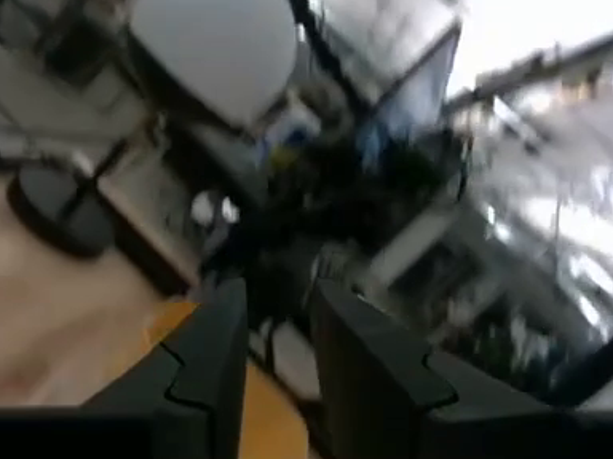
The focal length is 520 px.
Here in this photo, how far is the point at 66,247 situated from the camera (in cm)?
53.9

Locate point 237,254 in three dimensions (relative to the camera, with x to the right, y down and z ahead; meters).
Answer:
(-0.102, 0.036, 0.742)

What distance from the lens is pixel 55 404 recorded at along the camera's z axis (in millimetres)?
364

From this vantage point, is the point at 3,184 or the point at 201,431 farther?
the point at 3,184

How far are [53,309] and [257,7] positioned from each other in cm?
40.1

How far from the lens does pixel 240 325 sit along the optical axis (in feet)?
0.269

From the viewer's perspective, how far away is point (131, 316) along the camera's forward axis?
1.765 feet

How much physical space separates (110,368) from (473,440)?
1.485 feet

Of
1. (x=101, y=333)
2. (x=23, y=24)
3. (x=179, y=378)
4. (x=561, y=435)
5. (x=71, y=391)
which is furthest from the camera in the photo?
(x=23, y=24)

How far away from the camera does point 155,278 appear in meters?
0.648

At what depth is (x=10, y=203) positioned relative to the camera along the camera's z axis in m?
0.517

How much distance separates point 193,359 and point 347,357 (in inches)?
0.99

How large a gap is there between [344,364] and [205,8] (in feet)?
1.808

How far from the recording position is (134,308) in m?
0.558

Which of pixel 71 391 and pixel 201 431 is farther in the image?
pixel 71 391

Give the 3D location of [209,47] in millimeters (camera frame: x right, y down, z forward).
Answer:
(-107, -201, 554)

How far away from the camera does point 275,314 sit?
74.0cm

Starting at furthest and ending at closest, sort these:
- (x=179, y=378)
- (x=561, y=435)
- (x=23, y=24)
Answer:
(x=23, y=24), (x=179, y=378), (x=561, y=435)

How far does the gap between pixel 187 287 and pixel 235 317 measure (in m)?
0.606

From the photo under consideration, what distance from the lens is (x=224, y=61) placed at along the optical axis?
22.22 inches

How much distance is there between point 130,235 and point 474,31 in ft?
11.968

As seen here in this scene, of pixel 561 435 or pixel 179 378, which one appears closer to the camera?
pixel 561 435

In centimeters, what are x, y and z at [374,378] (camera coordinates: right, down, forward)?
(0.9, 2.0, 7.2)
